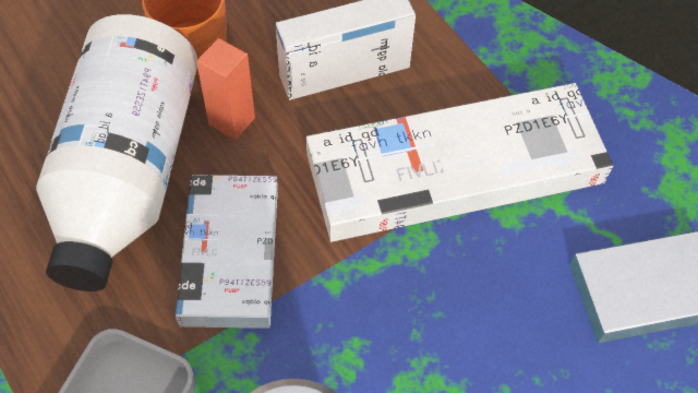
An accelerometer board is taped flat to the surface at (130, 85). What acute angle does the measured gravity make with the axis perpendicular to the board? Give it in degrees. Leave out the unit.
17
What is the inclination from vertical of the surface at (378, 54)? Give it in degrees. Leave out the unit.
0
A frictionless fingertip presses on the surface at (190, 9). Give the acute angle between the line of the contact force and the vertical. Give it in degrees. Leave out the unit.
84
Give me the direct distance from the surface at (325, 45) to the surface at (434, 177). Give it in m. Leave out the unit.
0.097
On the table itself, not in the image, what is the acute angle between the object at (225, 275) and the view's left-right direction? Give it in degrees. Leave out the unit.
89
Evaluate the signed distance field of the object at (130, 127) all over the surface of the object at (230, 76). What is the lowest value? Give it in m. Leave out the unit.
0.008
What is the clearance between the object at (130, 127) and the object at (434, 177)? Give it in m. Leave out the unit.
0.068
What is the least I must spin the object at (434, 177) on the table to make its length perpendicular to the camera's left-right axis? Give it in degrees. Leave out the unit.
74
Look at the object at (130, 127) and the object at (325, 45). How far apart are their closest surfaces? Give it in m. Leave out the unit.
0.046
